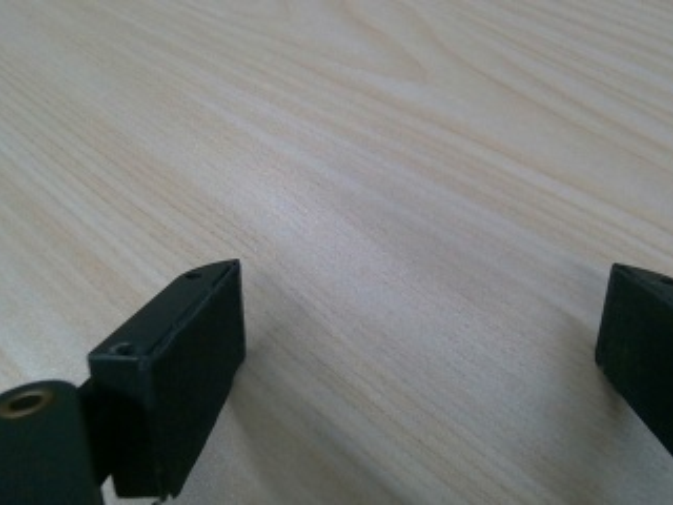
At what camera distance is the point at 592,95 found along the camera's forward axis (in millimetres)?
137

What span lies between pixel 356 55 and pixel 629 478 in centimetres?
13.9

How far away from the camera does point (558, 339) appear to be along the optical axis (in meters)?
0.101

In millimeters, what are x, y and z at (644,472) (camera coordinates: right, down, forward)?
(62, 44, 86)

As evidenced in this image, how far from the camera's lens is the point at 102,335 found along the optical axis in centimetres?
11.0

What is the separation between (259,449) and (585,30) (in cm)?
16.6

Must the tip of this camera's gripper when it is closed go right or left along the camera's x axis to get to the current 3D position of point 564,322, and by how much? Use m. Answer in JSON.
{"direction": "right", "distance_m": 0.035}

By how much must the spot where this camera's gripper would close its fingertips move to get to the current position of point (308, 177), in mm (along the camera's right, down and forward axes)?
(-26, -27, 17)

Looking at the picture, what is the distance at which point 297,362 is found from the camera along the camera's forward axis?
10.4 centimetres

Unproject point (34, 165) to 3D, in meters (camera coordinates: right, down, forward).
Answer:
(-0.086, -0.025, 0.138)

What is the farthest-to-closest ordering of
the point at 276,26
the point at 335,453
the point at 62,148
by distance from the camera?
1. the point at 276,26
2. the point at 62,148
3. the point at 335,453

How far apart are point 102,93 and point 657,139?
0.560ft

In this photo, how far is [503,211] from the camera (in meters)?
0.119

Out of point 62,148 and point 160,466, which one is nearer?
point 160,466

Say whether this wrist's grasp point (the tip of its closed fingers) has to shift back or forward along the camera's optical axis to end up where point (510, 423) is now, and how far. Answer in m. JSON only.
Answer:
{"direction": "back", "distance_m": 0.018}

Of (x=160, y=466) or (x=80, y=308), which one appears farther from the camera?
(x=80, y=308)

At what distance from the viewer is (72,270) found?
120 mm

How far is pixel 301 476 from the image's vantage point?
0.092 meters

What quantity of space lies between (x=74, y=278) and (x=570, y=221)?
12.7cm

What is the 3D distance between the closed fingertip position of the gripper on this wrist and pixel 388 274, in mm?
6

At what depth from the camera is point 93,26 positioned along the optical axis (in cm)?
16.8

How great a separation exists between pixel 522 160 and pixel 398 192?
37 mm

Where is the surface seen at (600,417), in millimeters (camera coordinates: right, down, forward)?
(56, 35, 92)

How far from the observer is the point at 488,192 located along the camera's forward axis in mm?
122

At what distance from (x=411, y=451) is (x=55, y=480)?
66 mm

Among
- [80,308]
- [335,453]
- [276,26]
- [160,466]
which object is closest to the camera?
[160,466]

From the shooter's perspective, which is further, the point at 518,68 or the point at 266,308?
the point at 518,68
